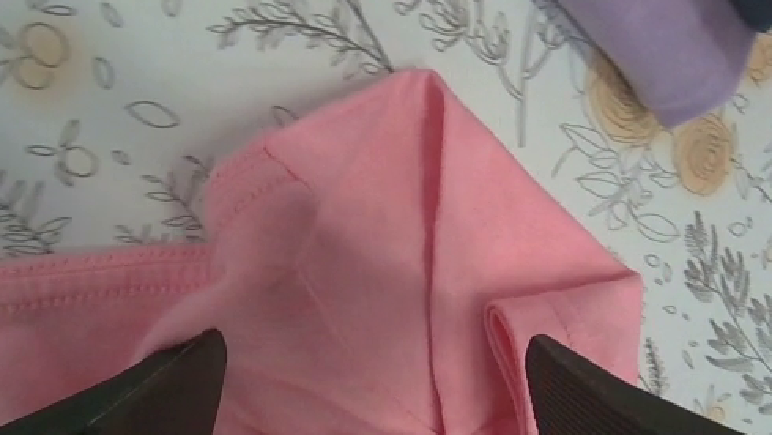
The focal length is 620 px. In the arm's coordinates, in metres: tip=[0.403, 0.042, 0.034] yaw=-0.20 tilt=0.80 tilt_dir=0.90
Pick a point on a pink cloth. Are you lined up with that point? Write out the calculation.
Pink cloth: pixel (378, 275)
Where the gripper would land if it went straight down: (345, 332)
Gap right in the picture ≈ 0.009 m
Gap up in the picture ≈ 0.014 m
Picture right, in the arm's axes = (cos(yaw), sin(yaw)) = (cos(-0.20), sin(-0.20)) = (0.980, -0.199)
Picture up, in the arm's axes = (-sin(yaw), cos(yaw)) = (0.199, 0.980)
Move = gap right × picture right + gap up × picture up = 0.009 × (0.980, -0.199) + 0.014 × (0.199, 0.980) = (0.012, 0.012) m
Goal = tip + move = (0.403, 0.042) + (0.012, 0.012) = (0.415, 0.054) m
Length of the move = √(0.012² + 0.012²) = 0.017 m
Lined up (within 0.02 m)? 0.017 < 0.02, so yes
